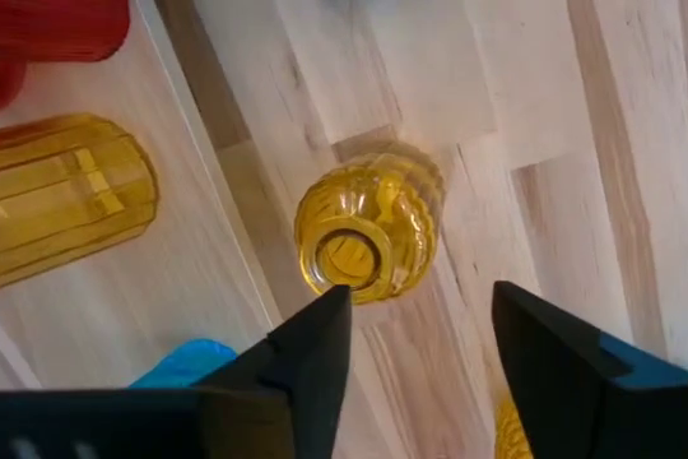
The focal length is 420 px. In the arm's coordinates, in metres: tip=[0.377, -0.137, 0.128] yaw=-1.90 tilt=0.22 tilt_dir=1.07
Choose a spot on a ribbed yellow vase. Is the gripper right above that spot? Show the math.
Ribbed yellow vase: at (359, 242)
Going straight down, the gripper lands at: (453, 189)
Gap right in the picture: about -0.028 m
Gap up in the picture: about 0.000 m
Picture right, in the arm's axes = (cos(yaw), sin(yaw)) = (cos(-1.90), sin(-1.90)) = (-0.323, -0.946)
Picture up, in the arm's axes = (-sin(yaw), cos(yaw)) = (0.946, -0.323)
Move = gap right * picture right + gap up * picture up = -0.028 * (-0.323, -0.946) + 0.000 * (0.946, -0.323) = (0.009, 0.026) m
Goal = tip + move = (0.377, -0.137) + (0.009, 0.026) = (0.386, -0.111) m
Distance to move = sqrt(0.009^2 + 0.026^2) = 0.028 m
Lined up (within 0.02 m)? 0.028 >= 0.02, so no
